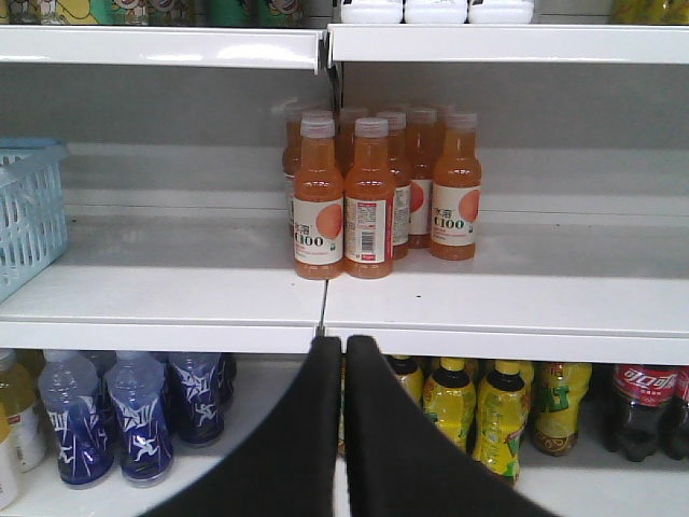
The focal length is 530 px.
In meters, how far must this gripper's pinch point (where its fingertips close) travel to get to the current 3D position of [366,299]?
0.504

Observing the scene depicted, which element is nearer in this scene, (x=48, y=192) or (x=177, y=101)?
(x=48, y=192)

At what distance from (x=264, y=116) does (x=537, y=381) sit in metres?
0.571

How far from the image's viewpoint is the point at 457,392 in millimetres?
676

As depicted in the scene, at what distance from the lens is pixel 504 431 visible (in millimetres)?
680

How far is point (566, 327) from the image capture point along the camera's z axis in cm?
56.7

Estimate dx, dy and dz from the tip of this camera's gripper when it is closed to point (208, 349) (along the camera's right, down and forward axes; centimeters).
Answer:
(-14.3, 8.4, 45.7)

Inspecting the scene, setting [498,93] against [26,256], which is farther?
[498,93]

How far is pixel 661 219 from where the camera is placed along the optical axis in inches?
33.71

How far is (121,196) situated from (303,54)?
0.542m

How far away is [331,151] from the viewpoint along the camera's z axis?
63.1cm

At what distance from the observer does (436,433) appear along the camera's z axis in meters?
0.078

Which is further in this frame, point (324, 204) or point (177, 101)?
point (177, 101)

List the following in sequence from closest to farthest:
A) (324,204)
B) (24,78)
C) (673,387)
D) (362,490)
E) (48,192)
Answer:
(362,490) < (324,204) < (48,192) < (673,387) < (24,78)

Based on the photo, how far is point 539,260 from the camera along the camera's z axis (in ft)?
2.402

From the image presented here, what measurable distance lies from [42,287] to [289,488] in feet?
2.244

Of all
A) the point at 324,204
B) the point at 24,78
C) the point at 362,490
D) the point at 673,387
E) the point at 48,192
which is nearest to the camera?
the point at 362,490

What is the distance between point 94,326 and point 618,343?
1.818 feet

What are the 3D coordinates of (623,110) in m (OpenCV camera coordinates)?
(0.428, -0.202, 0.808)

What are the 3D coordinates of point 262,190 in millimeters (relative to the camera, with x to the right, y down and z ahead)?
(-129, -88, 873)

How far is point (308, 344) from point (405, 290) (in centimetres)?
14.2

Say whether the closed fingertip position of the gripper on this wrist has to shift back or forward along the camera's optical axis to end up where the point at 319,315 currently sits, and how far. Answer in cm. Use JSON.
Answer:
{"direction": "forward", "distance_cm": 47.2}

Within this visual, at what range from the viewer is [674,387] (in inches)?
29.36

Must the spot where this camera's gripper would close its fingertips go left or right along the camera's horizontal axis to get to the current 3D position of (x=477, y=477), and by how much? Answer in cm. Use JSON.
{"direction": "right", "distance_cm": 1.7}

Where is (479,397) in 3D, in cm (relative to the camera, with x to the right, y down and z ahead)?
(18.0, 20.0, 69.2)

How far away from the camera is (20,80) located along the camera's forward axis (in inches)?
32.51

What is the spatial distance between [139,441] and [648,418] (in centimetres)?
70.0
